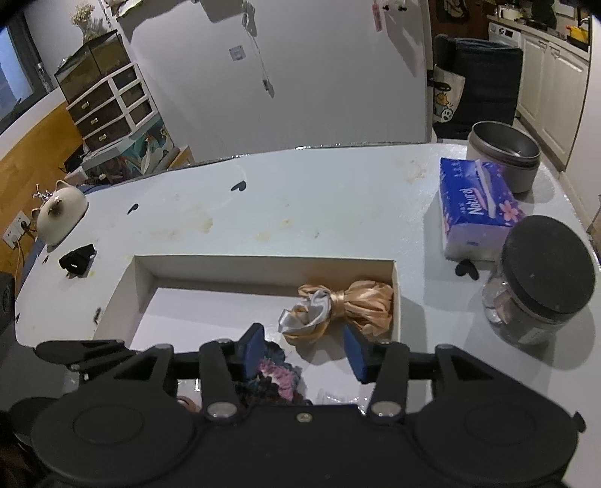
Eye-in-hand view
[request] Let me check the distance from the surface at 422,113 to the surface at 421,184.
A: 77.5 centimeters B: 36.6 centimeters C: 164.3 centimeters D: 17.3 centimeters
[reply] A: 77.5 centimeters
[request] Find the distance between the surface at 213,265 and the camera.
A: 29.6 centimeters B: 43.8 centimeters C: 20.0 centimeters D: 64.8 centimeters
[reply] A: 29.6 centimeters
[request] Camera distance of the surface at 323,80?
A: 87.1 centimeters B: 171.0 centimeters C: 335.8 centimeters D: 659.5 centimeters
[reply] A: 87.1 centimeters
